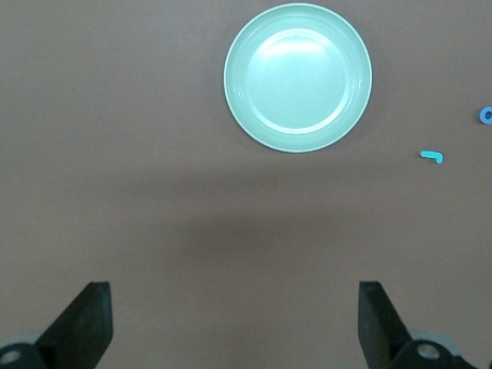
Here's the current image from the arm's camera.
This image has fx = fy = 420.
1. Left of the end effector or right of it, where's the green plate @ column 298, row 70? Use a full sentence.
To line up with the green plate @ column 298, row 70, the gripper must shift right.
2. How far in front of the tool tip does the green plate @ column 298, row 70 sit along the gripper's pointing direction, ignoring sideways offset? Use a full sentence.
Counting only the direction the gripper points, the green plate @ column 298, row 70 is ahead of the jaw tips by 42.2 cm.
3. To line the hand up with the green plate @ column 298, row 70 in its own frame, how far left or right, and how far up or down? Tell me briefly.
It's 5.9 cm right and 11.0 cm up.
